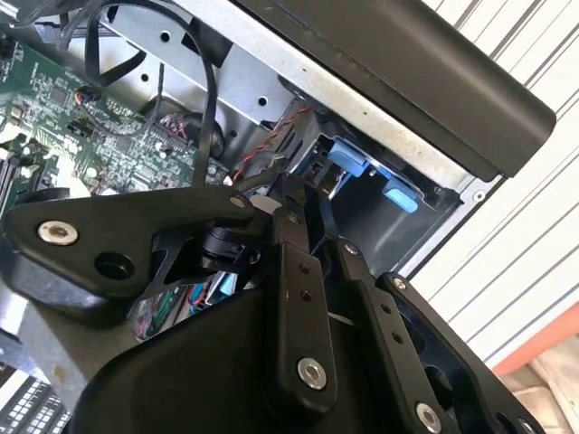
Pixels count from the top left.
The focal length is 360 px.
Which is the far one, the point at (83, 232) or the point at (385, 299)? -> The point at (385, 299).
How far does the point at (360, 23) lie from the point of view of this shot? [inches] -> Around 4.8 in.
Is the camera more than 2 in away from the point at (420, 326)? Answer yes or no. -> Yes.
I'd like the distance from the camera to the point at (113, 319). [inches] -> Roughly 2.6 in.
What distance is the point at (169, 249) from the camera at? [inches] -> 3.6 in, roughly.
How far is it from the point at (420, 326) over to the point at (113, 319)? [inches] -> roughly 3.2 in
